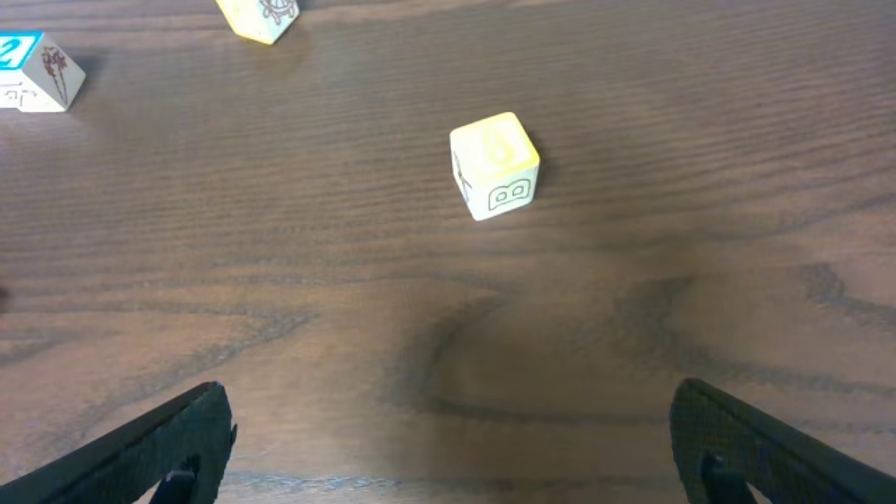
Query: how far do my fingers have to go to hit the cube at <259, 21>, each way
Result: 10.7 cm to the left, 8.3 cm up and 21.7 cm forward
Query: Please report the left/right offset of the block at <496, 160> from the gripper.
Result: 2.1 cm to the right
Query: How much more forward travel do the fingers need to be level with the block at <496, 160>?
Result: 11.2 cm
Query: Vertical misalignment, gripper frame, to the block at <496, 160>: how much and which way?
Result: 2.7 cm up
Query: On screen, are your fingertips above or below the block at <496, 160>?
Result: below
